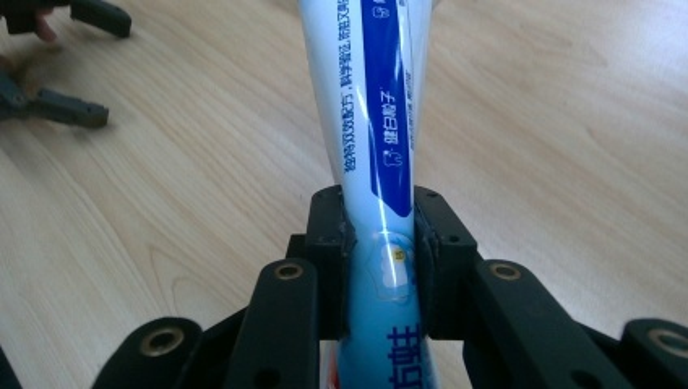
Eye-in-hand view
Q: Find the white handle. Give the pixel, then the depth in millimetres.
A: no white handle in this image
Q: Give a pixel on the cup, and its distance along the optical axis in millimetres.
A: not found
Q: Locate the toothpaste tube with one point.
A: (374, 104)
